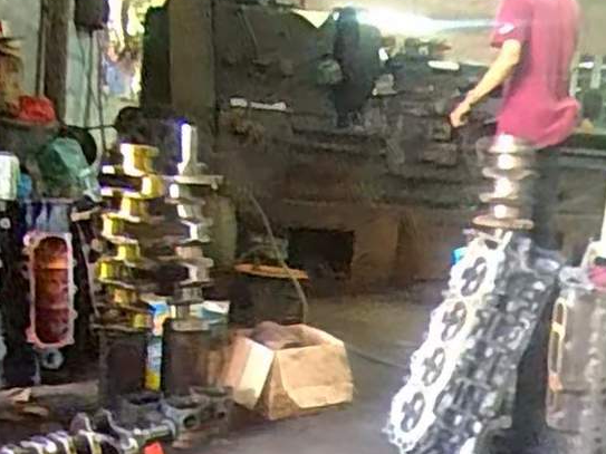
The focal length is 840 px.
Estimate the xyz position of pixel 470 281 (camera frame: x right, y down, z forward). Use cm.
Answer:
(35.5, 11.6, 177.9)

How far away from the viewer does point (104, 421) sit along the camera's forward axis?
1.681 meters

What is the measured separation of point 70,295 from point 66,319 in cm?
8.1

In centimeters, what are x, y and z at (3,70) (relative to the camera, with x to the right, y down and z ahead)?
(-86.5, -45.2, 244.9)

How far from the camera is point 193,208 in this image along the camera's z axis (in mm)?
2128

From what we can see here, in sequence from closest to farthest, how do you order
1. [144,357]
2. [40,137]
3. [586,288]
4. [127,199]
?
[586,288]
[127,199]
[144,357]
[40,137]

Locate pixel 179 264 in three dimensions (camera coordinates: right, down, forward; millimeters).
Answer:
(-306, 94, 2079)

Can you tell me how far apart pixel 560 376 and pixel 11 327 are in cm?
138.2

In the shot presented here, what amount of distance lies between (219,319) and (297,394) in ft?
1.033

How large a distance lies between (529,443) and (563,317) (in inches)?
13.27

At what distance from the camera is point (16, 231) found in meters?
2.127

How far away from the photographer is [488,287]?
68.35 inches

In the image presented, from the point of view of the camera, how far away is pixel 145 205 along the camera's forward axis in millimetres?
1968

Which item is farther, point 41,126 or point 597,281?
point 41,126

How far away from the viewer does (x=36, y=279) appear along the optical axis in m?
2.188

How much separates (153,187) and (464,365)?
85.0 centimetres

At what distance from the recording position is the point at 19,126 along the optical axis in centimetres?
245.3

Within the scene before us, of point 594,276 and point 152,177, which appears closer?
point 594,276

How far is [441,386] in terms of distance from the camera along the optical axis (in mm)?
1729

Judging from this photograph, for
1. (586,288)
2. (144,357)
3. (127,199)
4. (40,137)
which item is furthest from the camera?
(40,137)

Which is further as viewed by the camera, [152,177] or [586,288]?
[152,177]

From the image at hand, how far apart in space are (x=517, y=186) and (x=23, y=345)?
4.400 feet

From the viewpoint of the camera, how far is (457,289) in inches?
71.17
